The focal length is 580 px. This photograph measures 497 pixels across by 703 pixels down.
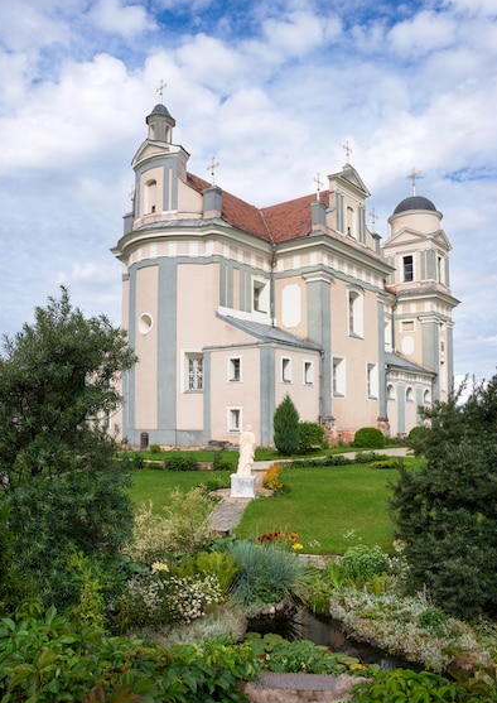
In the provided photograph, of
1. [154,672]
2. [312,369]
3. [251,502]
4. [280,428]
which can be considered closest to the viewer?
[154,672]

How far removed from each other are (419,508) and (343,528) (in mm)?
4426

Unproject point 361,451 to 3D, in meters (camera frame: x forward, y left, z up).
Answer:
(24.55, -4.79, -4.22)

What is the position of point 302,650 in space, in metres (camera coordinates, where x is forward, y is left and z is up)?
(4.97, -0.46, -2.58)

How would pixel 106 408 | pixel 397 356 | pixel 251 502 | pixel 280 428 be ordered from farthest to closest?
1. pixel 397 356
2. pixel 280 428
3. pixel 251 502
4. pixel 106 408

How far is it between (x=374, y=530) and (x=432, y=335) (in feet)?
113

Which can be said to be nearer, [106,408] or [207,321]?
[106,408]

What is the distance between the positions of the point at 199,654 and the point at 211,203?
81.0ft

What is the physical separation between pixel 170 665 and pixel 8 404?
3263mm

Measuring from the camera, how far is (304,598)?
23.2 feet

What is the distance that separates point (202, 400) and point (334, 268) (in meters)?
10.1

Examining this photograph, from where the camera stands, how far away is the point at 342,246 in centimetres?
2998

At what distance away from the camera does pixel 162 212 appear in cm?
2737

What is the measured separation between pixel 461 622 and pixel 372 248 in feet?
97.2

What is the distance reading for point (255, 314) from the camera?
1135 inches

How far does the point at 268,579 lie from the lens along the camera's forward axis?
6.99 metres

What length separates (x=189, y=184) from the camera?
90.4 ft

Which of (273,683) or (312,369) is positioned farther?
(312,369)

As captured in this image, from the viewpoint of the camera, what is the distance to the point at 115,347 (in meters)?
6.02

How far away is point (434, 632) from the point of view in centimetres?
545

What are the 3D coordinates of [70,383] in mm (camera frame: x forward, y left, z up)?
(5853, 1798, -317)

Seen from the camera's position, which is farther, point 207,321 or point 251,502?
point 207,321

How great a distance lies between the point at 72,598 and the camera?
496 centimetres
